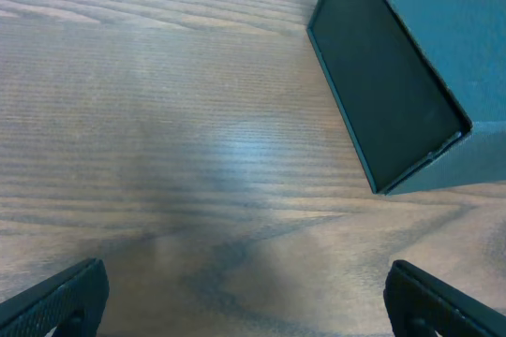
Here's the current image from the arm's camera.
left or right for the box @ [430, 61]
(1) right
(2) left
=> 1
How far does the hand have to reach forward to get level with the box?
(1) 0.06 m
(2) 0.11 m
(3) 0.03 m
(4) 0.19 m
=> 2
